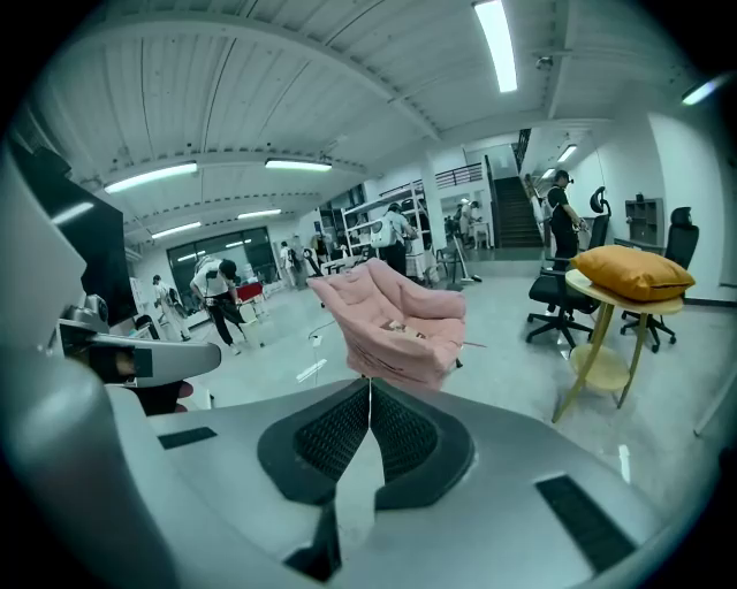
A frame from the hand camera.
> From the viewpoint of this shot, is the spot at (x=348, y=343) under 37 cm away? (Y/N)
N
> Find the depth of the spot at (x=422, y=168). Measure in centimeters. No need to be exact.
about 298 cm
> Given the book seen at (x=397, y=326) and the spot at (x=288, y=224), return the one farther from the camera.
the spot at (x=288, y=224)
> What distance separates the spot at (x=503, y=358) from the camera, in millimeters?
about 1087 mm
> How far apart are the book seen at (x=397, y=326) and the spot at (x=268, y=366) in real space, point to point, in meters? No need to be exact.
about 1.54 m
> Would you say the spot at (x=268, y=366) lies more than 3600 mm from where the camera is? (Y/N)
N
